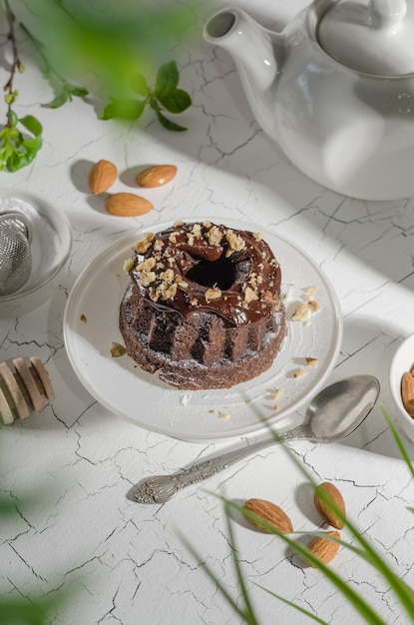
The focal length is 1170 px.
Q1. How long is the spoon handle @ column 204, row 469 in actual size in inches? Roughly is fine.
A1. 3

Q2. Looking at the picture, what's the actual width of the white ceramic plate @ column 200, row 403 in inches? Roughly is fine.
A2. 5

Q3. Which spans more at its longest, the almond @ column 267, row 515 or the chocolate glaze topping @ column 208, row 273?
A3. chocolate glaze topping

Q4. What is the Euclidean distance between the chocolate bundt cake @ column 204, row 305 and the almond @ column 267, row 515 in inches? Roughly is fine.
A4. 4

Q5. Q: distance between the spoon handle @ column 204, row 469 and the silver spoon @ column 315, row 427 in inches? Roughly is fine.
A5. 2

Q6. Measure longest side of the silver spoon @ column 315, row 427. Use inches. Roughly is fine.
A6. 5

